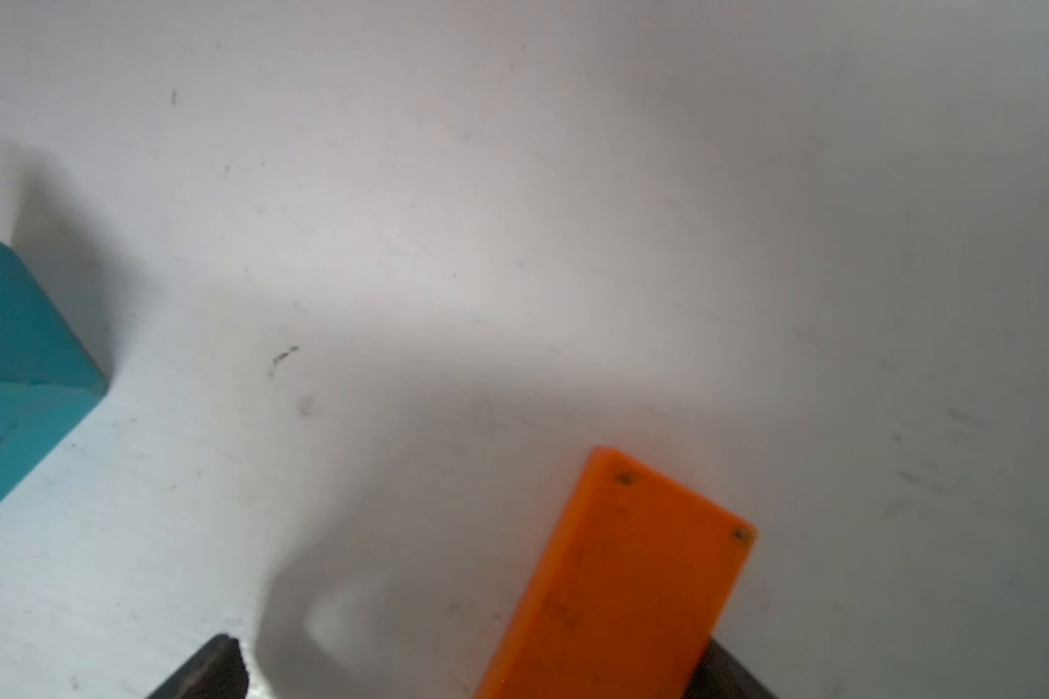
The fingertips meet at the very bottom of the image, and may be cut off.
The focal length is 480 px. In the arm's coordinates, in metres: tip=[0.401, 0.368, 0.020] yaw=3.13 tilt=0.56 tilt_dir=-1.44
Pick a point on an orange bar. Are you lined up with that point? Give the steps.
Orange bar: pixel (633, 582)
Where the gripper would land: (464, 649)
Offset right in the picture ≈ 0.031 m
Offset up in the picture ≈ 0.017 m
Picture right, in the arm's axes = (cos(yaw), sin(yaw)) = (cos(3.13), sin(3.13)) = (-1.000, 0.012)
Picture up, in the arm's axes = (-sin(yaw), cos(yaw)) = (-0.012, -1.000)
Move = offset right · picture right + offset up · picture up = 0.031 · (-1.000, 0.012) + 0.017 · (-0.012, -1.000) = (-0.031, -0.017) m
Goal = tip + move = (0.401, 0.368) + (-0.031, -0.017) = (0.370, 0.351) m
Length of the move = √((-0.031)² + (-0.017)²) = 0.035 m
Lined up (within 0.02 m)? 0.035 ≥ 0.02, so no
